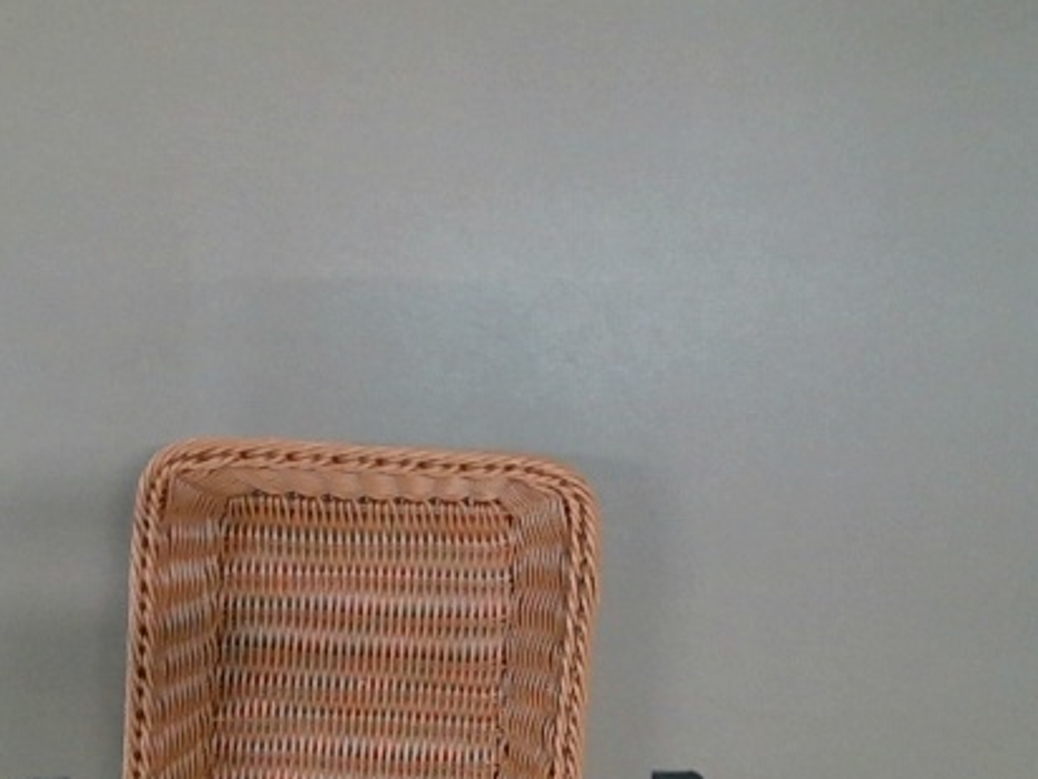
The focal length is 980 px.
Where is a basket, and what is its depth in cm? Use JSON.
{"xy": [364, 616], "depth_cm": 57.0}
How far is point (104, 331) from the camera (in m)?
0.564
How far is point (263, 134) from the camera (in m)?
0.560
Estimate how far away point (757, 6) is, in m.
0.560
